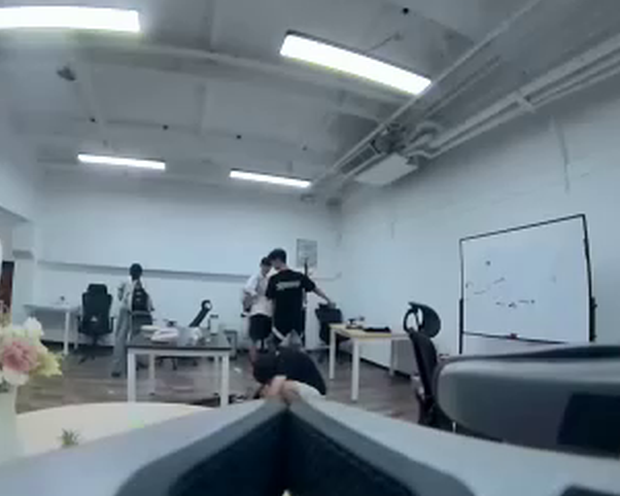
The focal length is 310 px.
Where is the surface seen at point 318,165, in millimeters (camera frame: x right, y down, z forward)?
(143, -1367, 5036)

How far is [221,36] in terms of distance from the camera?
2574 mm

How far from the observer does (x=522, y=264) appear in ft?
7.640

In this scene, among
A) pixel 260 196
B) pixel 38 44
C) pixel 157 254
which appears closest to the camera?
pixel 38 44

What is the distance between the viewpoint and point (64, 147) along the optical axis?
3938 mm

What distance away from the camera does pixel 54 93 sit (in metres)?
2.816

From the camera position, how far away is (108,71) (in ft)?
8.794

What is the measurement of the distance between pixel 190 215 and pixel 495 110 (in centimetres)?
465.7

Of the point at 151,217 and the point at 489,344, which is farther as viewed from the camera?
the point at 151,217

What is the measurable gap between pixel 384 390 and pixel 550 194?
9.162ft

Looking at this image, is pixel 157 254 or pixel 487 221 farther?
pixel 157 254

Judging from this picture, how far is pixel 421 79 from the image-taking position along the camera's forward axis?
2.258 metres

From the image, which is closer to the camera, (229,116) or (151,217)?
(229,116)

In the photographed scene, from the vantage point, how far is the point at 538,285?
2170mm

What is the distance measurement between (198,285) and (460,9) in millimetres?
5120

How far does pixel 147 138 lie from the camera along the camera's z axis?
3973 mm

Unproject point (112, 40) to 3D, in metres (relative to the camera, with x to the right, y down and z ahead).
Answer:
(-1.831, -1.970, 2.257)

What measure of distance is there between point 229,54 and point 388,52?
1.636m

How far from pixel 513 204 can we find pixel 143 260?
17.193 feet

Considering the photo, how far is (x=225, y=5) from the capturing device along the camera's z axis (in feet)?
7.334

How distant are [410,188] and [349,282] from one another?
207.0cm

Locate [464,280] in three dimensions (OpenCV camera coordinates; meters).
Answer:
(1.488, 0.318, 2.835)

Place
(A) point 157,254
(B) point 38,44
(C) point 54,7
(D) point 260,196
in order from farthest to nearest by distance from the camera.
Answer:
(D) point 260,196, (A) point 157,254, (B) point 38,44, (C) point 54,7
